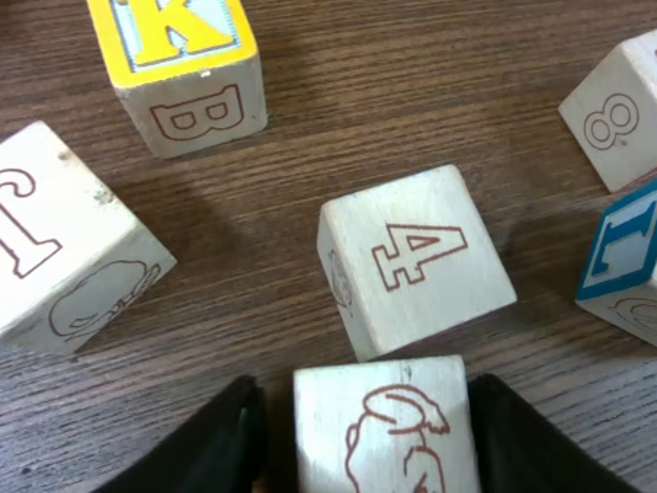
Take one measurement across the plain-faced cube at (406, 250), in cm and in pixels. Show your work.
Real size ≈ 3.0 cm
Edge pixels: (382, 186), (438, 332)
Size in the image = √((438 - 382)² + (332 - 186)²) = 156 px
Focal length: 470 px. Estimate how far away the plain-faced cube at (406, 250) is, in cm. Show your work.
Distance from the camera = focal length · real size / size in the image = 470 · 3.0 / 156 = 9.0 cm
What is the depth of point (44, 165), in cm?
8.4
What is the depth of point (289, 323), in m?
0.111
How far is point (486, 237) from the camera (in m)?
0.092
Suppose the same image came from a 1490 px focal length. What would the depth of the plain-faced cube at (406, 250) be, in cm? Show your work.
Distance from the camera = focal length · real size / size in the image = 1490 · 3.0 / 156 = 28.7 cm
